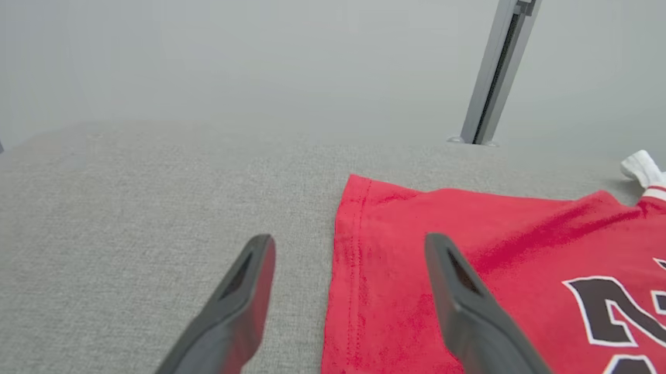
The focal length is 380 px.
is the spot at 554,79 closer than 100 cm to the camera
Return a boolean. true
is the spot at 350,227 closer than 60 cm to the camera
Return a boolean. true
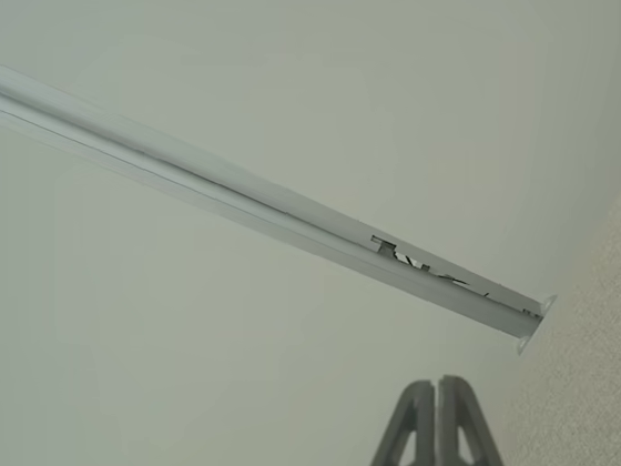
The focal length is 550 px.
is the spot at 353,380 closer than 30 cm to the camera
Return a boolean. false
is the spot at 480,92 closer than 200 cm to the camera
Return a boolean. true
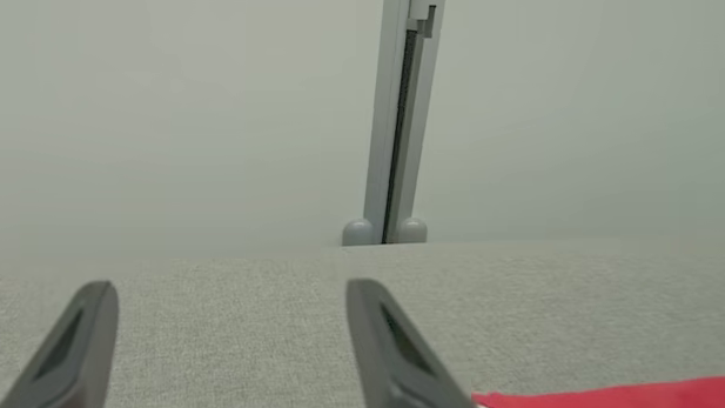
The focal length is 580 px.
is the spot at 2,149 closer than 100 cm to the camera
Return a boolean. true
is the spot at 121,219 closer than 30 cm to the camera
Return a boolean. false
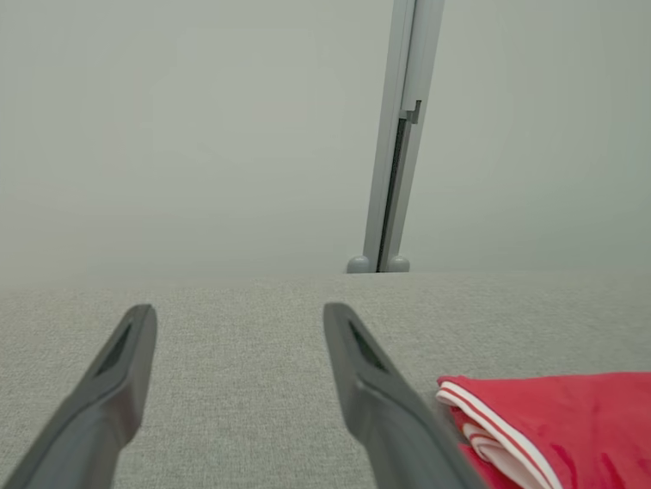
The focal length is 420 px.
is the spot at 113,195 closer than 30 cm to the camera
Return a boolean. false
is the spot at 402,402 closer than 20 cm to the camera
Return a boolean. true
